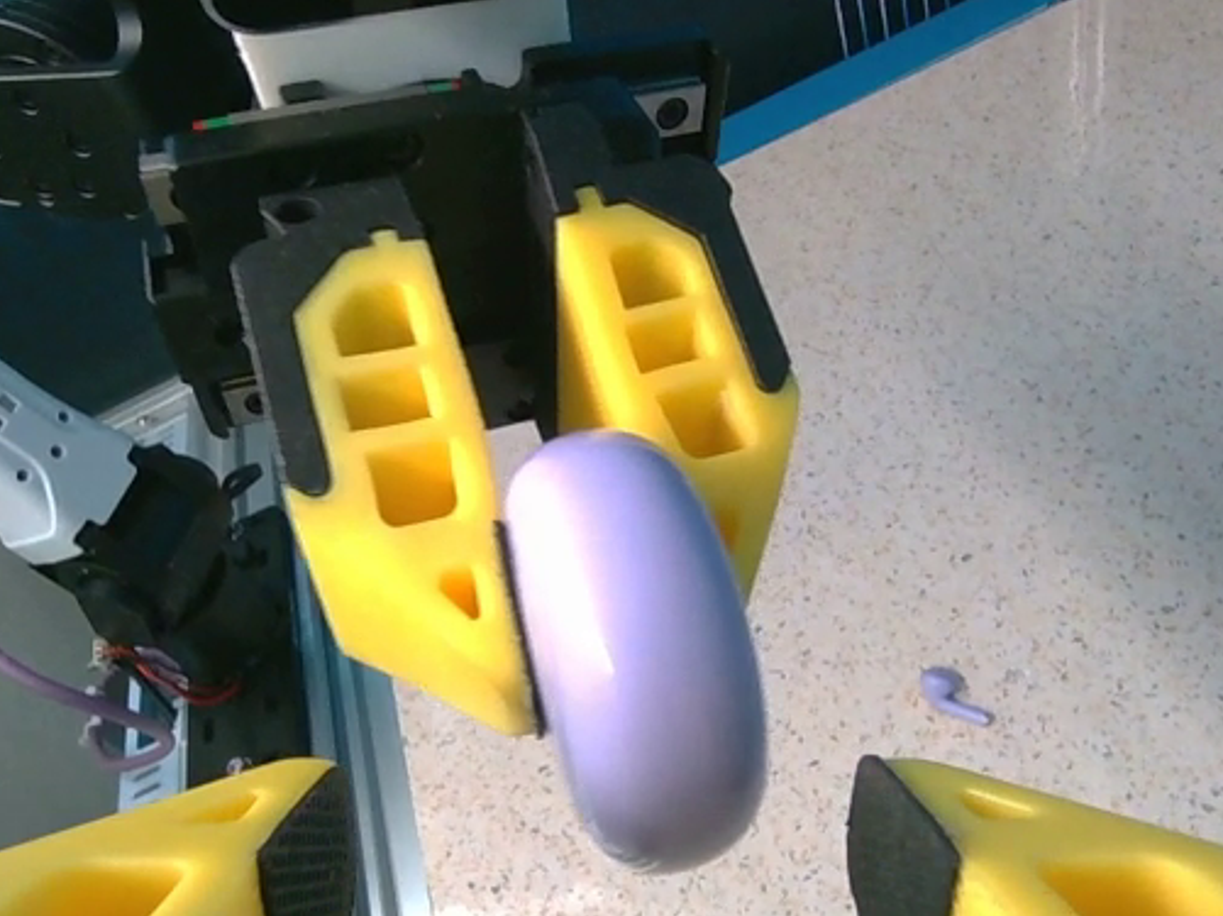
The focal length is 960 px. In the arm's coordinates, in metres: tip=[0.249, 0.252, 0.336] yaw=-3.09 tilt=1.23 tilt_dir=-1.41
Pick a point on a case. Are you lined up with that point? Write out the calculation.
Case: pixel (638, 641)
Spot straight below the gripper: (601, 807)
Error right in the image ≈ 0.007 m
Error up in the image ≈ 0.012 m
Image right, in the arm's axes = (cos(yaw), sin(yaw)) = (cos(-3.09), sin(-3.09)) = (-0.999, -0.052)
Image up, in the arm's axes = (-sin(yaw), cos(yaw)) = (0.052, -0.999)
Move = error right · image right + error up · image up = 0.007 · (-0.999, -0.052) + 0.012 · (0.052, -0.999) = (-0.006, -0.012) m
Target = tip + move = (0.249, 0.252) + (-0.006, -0.012) = (0.243, 0.240) m
Length of the move = √((-0.006)² + (-0.012)²) = 0.013 m
Lined up (within 0.02 m)? 0.013 < 0.02, so yes
